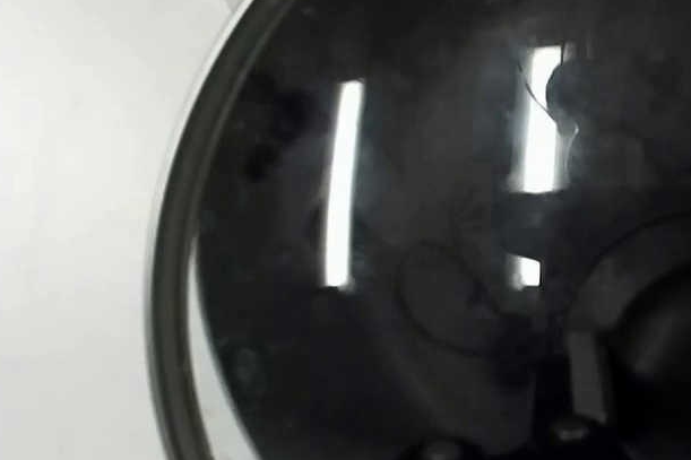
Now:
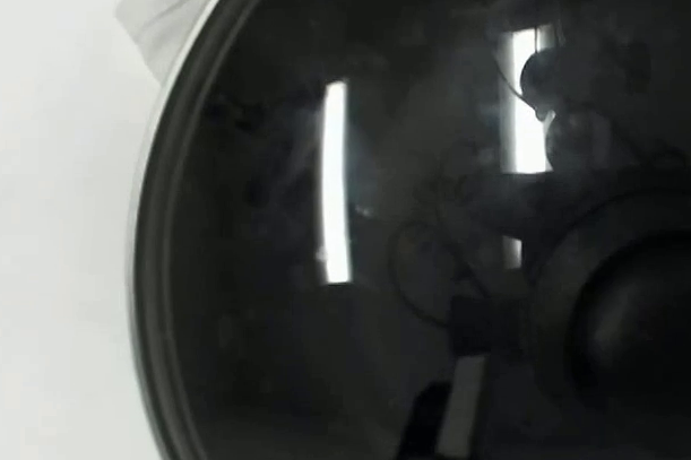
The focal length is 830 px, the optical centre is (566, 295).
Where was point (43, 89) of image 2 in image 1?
[118, 5]
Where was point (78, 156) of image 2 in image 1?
[145, 73]
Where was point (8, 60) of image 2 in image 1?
out of view
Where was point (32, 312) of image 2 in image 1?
[86, 220]
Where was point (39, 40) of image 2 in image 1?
out of view
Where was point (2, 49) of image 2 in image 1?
out of view
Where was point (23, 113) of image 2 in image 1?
[97, 26]
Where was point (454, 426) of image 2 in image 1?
on the gripper
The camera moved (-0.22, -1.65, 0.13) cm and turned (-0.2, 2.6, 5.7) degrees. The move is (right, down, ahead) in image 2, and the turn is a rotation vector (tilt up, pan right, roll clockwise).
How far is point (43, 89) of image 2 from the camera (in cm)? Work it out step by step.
Same point in image 1: (118, 5)
Lens distortion: small
Corrected for the turn = (118, 5) rotated by (0.2, -2.6, -5.7) degrees = (40, 43)
Shift in y = 43 − 89 = -46 px
Pixels from centre = 43 − 295 = -252 px
Depth = (focal length × move down − pixels from centre × move ahead) / shift = (830 × (-1.65) − (-252) × 0.13) / (-46) = (-1369.5 − (-32.76)) / (-46) = -1336.74 / (-46) = 29.1 cm
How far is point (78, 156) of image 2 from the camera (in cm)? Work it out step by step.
Same point in image 1: (145, 73)
Lens distortion: small
Corrected for the turn = (145, 73) rotated by (0.2, -2.6, -5.7) degrees = (75, 110)
Shift in y = 110 − 156 = -46 px
Pixels from centre = 110 − 295 = -185 px
Depth = (focal length × move down − pixels from centre × move ahead) / shift = (830 × (-1.65) − (-185) × 0.13) / (-46) = (-1369.5 − (-24.05)) / (-46) = -1345.45 / (-46) = 29.2 cm
